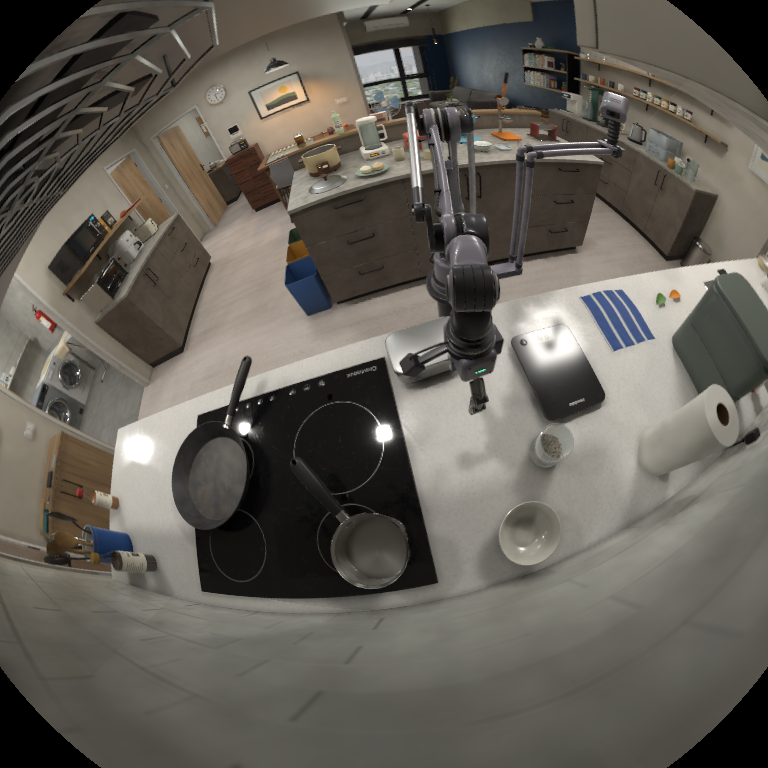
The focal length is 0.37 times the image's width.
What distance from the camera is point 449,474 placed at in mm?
535

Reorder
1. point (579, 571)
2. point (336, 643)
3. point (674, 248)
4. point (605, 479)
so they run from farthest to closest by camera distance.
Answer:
1. point (674, 248)
2. point (605, 479)
3. point (579, 571)
4. point (336, 643)

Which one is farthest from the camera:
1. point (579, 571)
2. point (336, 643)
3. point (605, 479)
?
point (605, 479)

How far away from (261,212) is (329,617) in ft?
15.022

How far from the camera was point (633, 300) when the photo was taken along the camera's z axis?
0.606m

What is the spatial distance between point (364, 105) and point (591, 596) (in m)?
4.715

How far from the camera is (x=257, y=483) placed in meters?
0.602

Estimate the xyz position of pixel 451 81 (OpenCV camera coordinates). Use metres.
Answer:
(1.690, -7.574, 4.171)

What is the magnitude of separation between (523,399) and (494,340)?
27.9cm

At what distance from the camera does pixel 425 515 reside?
0.508 m

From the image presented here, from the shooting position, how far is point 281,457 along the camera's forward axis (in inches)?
24.43

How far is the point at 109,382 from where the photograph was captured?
2.607 meters

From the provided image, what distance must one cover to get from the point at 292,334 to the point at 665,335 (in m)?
2.152

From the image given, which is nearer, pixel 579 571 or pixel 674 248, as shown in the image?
pixel 579 571

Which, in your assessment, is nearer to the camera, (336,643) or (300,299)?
(336,643)

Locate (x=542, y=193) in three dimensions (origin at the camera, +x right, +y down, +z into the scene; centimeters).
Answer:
(103.8, -124.8, 139.3)

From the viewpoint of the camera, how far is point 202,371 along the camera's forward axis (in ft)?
7.027

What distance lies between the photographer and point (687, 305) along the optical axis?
54.7 centimetres

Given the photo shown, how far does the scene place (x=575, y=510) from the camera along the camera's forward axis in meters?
0.438

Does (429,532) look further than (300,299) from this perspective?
No

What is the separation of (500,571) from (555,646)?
311 mm

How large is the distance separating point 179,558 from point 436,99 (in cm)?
819.7

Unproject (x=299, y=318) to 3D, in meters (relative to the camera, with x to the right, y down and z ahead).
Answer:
(-0.656, -0.508, 2.128)
